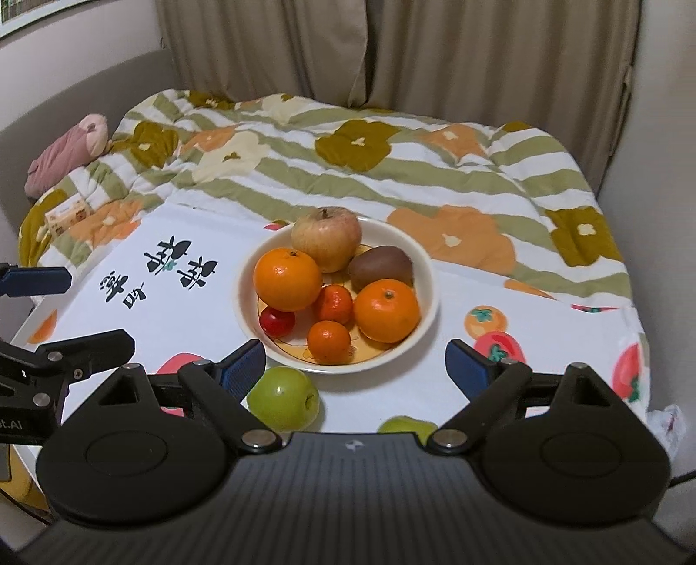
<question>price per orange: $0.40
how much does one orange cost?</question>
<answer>one orange costs $0.40.</answer>
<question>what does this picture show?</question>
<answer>it shows a gripper's view of a bowl of fruit on a white printed cloth, with a bed and curtains behind it.</answer>
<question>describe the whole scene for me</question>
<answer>a round pale bowl full of mixed fruit sits on a white cloth with fruit prints and dark writing, with two green fruits in front of it. behind it is a bed with a green and white striped cover with big flowers, and brownish curtains hang at the back. a black gripper fills the bottom of the view.</answer>
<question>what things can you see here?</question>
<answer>there's a bowl of fruit, two green fruits, a white printed cloth, a bed with a flowery striped cover, curtains and a black gripper.</answer>
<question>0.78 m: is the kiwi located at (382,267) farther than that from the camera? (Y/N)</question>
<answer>N</answer>
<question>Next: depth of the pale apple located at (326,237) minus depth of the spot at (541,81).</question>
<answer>Approx. -0.614 m</answer>
